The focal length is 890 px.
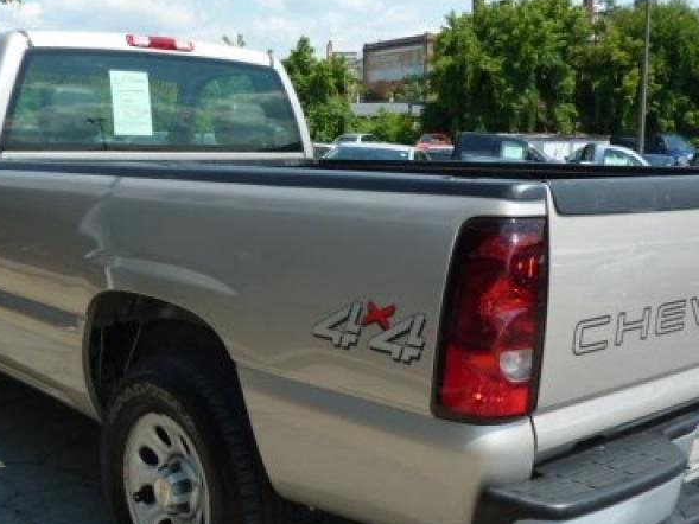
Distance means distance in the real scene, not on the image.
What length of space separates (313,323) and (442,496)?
524mm

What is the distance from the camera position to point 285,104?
4.79 metres

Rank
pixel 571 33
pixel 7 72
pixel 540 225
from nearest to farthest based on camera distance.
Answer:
pixel 540 225
pixel 7 72
pixel 571 33

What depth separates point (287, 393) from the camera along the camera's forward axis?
2303 millimetres

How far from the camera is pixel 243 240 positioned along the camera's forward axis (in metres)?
2.41

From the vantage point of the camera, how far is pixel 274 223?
2.33m

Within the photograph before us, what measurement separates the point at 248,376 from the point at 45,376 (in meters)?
1.35

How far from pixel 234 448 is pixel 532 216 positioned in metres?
1.08

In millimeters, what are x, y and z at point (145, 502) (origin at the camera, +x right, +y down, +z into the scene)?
(-672, 791, 2879)

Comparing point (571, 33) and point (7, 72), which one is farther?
point (571, 33)

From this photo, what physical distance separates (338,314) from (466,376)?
14.3 inches

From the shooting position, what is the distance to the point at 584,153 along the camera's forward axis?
2107cm

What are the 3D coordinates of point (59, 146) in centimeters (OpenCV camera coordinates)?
(-128, -51, 390)

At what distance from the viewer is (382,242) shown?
6.85 feet

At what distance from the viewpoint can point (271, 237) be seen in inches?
91.8

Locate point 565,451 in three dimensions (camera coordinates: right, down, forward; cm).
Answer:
(52, 46, 217)

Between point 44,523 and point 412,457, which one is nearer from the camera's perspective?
point 412,457

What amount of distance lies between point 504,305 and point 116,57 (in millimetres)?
2797

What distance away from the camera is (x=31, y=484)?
12.5 feet

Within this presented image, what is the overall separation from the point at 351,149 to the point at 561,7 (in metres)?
30.5

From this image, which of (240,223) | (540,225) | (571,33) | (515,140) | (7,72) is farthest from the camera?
(571,33)

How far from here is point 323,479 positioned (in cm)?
226

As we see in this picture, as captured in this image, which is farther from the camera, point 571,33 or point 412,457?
point 571,33
